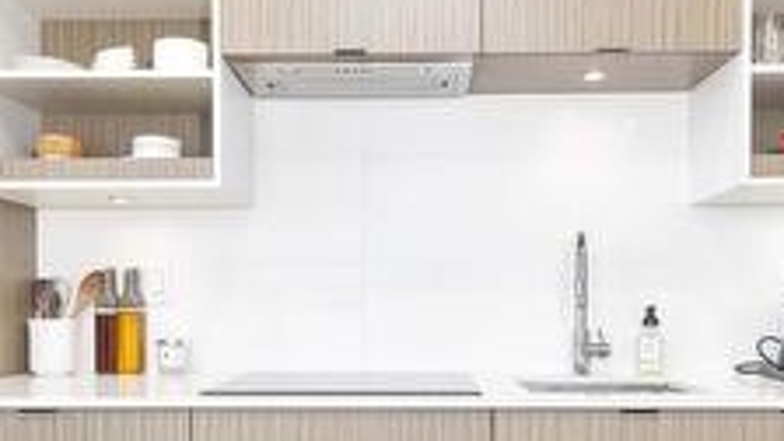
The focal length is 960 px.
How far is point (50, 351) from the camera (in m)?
2.539
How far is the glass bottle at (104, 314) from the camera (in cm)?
261.1
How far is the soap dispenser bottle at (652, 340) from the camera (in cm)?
253.9
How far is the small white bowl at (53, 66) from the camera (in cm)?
232.6
